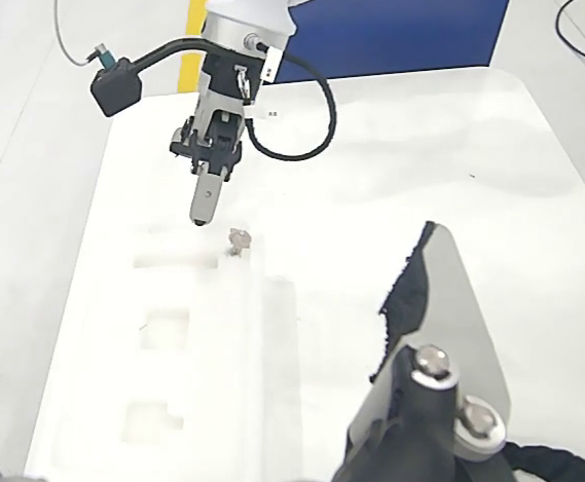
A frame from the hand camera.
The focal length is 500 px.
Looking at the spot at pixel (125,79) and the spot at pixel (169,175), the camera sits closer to the spot at pixel (125,79).
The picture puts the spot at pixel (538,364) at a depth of 51.6 cm.
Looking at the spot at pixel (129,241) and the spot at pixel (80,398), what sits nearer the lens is the spot at pixel (80,398).
